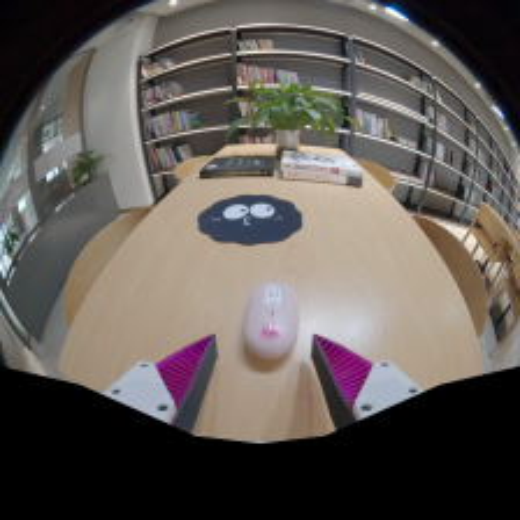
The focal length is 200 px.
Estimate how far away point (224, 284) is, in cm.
28.2
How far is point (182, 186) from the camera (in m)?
0.583
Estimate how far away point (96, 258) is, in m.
0.420
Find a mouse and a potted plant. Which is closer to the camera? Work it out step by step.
Mouse: pixel (272, 321), depth: about 19.7 cm
Potted plant: pixel (284, 110), depth: about 55.5 cm
Compare the depths: 19.7 < 55.5
Answer: mouse
